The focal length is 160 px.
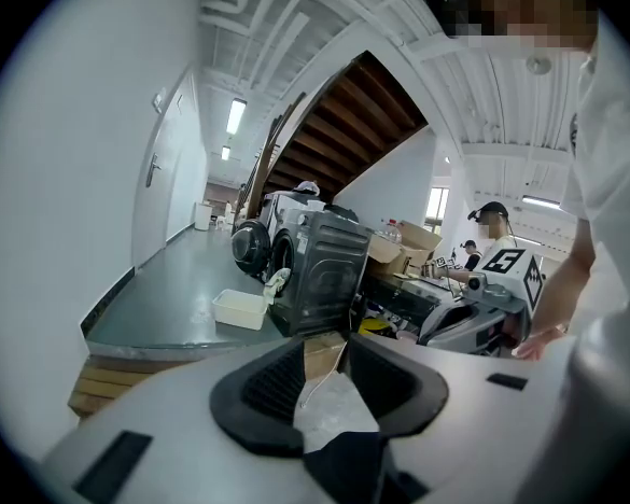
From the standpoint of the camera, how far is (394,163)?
79.50 inches

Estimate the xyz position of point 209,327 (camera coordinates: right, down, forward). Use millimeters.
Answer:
(-696, 497, 915)

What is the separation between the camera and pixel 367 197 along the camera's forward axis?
7.832 ft

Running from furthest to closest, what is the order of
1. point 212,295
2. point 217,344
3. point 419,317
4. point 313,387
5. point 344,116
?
point 344,116 → point 212,295 → point 313,387 → point 217,344 → point 419,317

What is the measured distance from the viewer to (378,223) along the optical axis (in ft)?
7.28

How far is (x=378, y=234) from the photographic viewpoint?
4.663 feet

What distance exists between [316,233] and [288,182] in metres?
2.06

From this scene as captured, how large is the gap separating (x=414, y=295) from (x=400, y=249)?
539mm

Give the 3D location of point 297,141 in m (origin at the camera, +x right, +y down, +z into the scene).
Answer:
(-0.234, -1.425, 1.862)

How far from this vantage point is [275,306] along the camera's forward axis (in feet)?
3.87

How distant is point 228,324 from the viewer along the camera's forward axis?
100.9cm

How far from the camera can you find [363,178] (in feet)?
8.06

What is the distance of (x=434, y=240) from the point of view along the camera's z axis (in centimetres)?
151.1

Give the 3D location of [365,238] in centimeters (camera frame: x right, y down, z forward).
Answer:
(36.7, -9.8, 114.3)

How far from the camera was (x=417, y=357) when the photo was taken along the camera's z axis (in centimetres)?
5.9

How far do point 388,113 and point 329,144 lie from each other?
0.90 m

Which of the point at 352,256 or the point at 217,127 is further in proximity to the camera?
the point at 217,127

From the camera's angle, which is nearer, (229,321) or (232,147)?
(229,321)

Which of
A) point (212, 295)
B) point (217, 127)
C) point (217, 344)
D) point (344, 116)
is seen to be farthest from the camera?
point (217, 127)

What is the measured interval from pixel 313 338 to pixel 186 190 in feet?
11.75

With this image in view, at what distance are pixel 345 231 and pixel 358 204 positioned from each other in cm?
172.0

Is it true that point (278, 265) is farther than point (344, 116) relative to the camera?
No

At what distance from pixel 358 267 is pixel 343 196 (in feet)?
6.55
